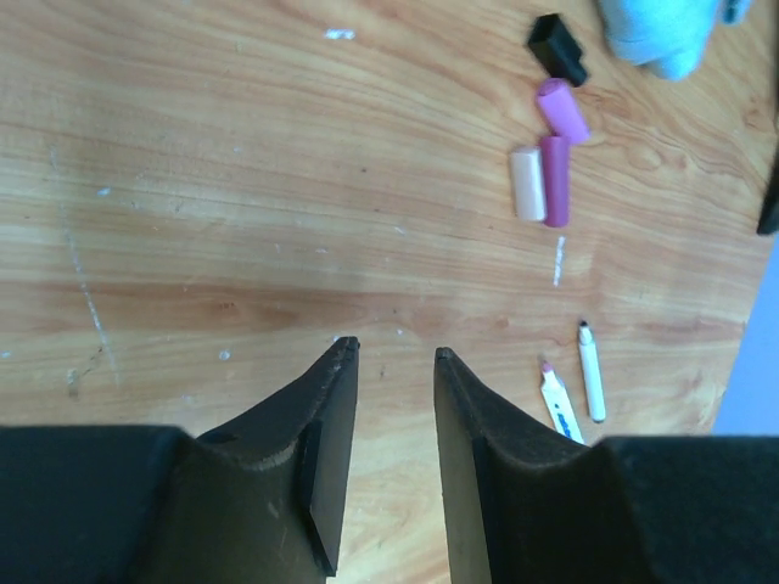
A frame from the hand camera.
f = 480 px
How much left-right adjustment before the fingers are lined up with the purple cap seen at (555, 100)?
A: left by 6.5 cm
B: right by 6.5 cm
B: right by 6.5 cm
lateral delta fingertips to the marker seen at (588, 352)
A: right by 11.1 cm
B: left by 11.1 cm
A: right by 11.1 cm
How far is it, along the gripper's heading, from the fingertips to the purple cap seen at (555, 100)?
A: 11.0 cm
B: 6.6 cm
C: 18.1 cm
A: 11.0 cm
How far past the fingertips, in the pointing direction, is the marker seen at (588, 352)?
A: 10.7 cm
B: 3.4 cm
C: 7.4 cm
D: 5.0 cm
C: 7.4 cm
